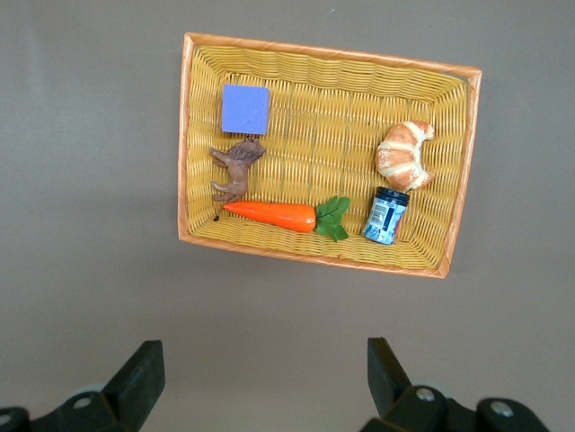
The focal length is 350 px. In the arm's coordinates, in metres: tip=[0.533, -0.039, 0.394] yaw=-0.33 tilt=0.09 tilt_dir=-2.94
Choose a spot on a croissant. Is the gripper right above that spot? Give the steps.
Croissant: pixel (398, 161)
Going straight down, the gripper lands at: (298, 218)
Offset right in the picture ~ 0.141 m
Offset up in the picture ~ 0.083 m
Picture right, in the arm's axes = (cos(yaw), sin(yaw)) = (cos(-0.33), sin(-0.33)) = (0.946, -0.324)
Picture up, in the arm's axes = (-sin(yaw), cos(yaw)) = (0.324, 0.946)
Move = offset right * picture right + offset up * picture up = 0.141 * (0.946, -0.324) + 0.083 * (0.324, 0.946) = (0.160, 0.033) m
Goal = tip + move = (0.533, -0.039) + (0.160, 0.033) = (0.693, -0.006) m
Distance to move = sqrt(0.160**2 + 0.033**2) = 0.163 m
Lined up (within 0.02 m)? 0.163 >= 0.02, so no
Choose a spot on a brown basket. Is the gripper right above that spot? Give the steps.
Brown basket: pixel (338, 99)
Going straight down, the gripper lands at: (298, 218)
Offset right in the picture ~ 0.059 m
Offset up in the picture ~ 0.174 m
Picture right, in the arm's axes = (cos(yaw), sin(yaw)) = (cos(-0.33), sin(-0.33)) = (0.946, -0.324)
Picture up, in the arm's axes = (-sin(yaw), cos(yaw)) = (0.324, 0.946)
Move = offset right * picture right + offset up * picture up = 0.059 * (0.946, -0.324) + 0.174 * (0.324, 0.946) = (0.112, 0.145) m
Goal = tip + move = (0.533, -0.039) + (0.112, 0.145) = (0.645, 0.106) m
Distance to move = sqrt(0.112**2 + 0.145**2) = 0.183 m
Lined up (within 0.02 m)? 0.183 >= 0.02, so no
